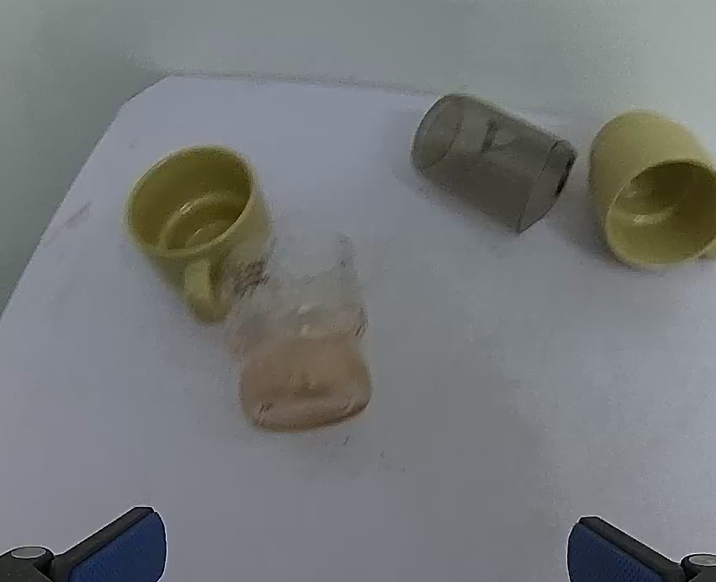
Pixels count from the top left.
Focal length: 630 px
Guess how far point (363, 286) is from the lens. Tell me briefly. I'd estimate 424 mm.
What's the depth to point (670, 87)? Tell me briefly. Roughly 428 mm.
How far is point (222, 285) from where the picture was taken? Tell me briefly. Roughly 392 mm from the viewpoint.
